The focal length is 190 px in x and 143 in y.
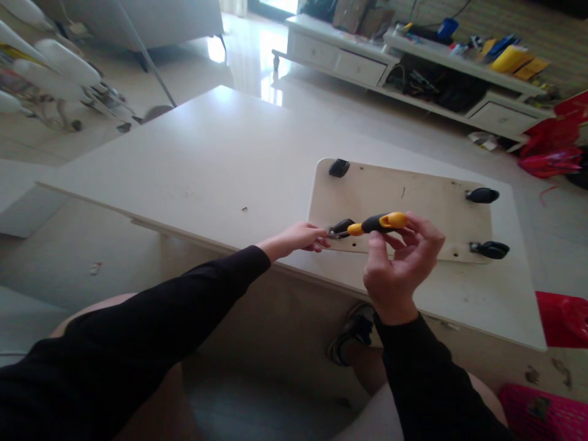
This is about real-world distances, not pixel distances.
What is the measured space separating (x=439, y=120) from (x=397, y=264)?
2116mm

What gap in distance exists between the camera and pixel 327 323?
2.498ft

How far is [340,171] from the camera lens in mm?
401

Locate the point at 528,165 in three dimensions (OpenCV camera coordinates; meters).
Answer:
(1.929, -0.597, 1.436)

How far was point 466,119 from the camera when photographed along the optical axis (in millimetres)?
1426

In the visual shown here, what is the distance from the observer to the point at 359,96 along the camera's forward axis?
155.7 cm

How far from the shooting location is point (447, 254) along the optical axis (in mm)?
429

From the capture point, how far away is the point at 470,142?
1532mm

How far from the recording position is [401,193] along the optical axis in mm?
449

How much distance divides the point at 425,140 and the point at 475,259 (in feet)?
4.288

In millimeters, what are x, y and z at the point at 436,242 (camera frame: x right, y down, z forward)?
(136, 28, 171)

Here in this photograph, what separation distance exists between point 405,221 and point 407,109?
2012 millimetres

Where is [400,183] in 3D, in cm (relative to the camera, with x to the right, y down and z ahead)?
(26.5, -12.1, 45.6)

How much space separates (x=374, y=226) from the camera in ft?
0.760

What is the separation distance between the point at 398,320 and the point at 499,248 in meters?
0.391

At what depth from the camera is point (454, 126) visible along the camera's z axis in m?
1.588

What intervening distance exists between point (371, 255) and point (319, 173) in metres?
0.304
